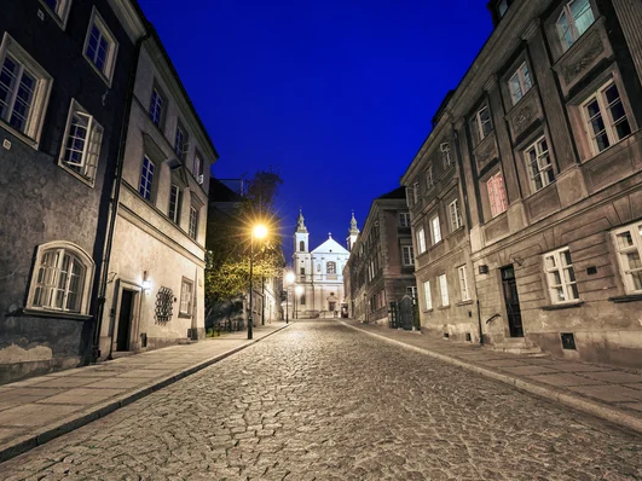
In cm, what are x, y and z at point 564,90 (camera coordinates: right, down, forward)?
(654, -407, 930)

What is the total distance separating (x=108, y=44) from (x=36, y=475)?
11624mm

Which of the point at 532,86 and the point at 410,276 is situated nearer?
the point at 532,86

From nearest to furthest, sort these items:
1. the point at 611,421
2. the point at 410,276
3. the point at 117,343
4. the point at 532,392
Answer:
the point at 611,421 → the point at 532,392 → the point at 117,343 → the point at 410,276

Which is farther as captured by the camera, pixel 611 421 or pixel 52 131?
pixel 52 131

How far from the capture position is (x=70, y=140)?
8449 mm

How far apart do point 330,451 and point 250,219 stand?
22240 mm

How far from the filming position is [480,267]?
42.5 ft

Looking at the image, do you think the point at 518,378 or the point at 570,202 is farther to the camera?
the point at 570,202

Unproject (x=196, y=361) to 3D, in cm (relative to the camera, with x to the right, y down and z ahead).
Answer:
(-323, 314, 850)

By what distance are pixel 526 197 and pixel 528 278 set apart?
254 cm

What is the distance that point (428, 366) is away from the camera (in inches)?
325

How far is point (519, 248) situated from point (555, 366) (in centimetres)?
443

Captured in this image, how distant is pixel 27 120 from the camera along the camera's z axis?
7.14 m

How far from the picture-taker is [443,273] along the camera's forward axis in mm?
16563

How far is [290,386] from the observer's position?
6044mm

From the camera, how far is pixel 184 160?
51.8ft

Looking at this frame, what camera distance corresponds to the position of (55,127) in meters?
7.71

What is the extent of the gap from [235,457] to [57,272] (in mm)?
7229

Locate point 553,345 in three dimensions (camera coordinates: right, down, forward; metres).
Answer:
(6.33, 2.87, 9.41)

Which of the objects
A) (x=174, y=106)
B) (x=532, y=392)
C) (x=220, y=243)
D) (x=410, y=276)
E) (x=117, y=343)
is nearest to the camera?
(x=532, y=392)

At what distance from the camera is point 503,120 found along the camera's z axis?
11961 mm

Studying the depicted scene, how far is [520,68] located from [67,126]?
44.5ft
